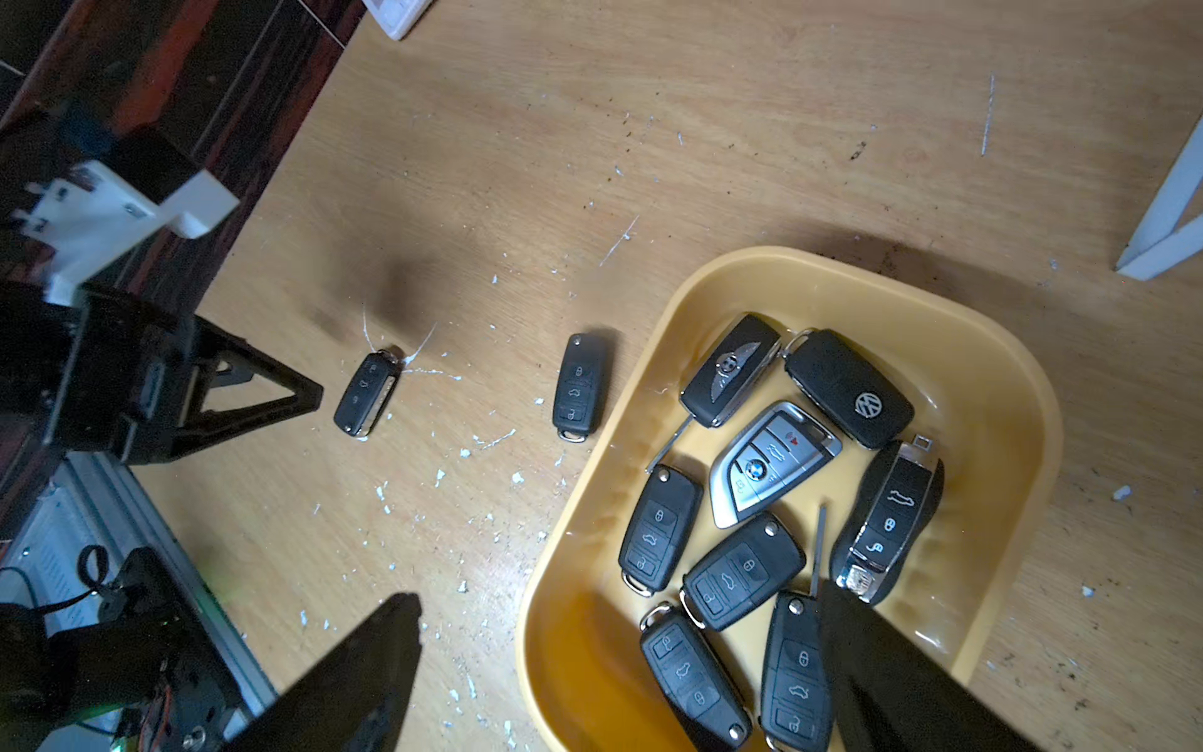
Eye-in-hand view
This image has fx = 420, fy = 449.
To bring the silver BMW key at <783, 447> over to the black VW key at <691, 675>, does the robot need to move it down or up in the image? down
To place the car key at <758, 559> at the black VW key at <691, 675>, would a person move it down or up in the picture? down
